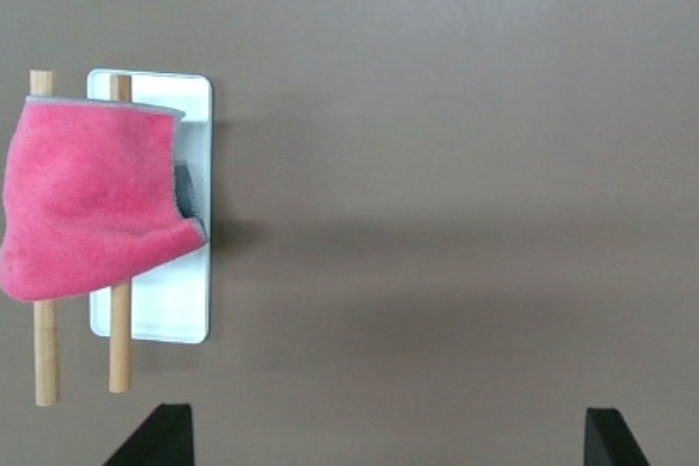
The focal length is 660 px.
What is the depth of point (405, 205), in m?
0.577
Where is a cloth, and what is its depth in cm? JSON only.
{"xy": [93, 217], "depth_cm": 45.4}
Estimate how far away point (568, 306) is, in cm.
58.6
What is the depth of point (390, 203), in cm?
57.7
